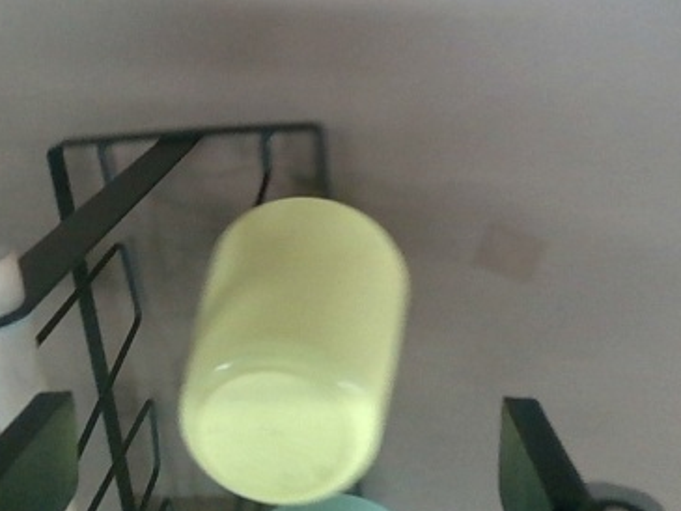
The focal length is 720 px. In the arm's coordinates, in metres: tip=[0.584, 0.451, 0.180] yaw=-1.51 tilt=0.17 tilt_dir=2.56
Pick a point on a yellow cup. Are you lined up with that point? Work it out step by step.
Yellow cup: pixel (295, 344)
Spot straight below the gripper: (327, 285)
Error right in the image: about -0.007 m
Error up in the image: about -0.008 m
Image right, in the arm's axes = (cos(yaw), sin(yaw)) = (cos(-1.51), sin(-1.51)) = (0.061, -0.998)
Image up, in the arm's axes = (-sin(yaw), cos(yaw)) = (0.998, 0.061)
Move = error right * image right + error up * image up = -0.007 * (0.061, -0.998) + (-0.008) * (0.998, 0.061) = (-0.008, 0.006) m
New position = tip + move = (0.584, 0.451) + (-0.008, 0.006) = (0.576, 0.457) m
Distance to move = sqrt((-0.008)^2 + 0.006^2) = 0.010 m
Lined up (within 0.02 m)? 0.010 < 0.02, so yes
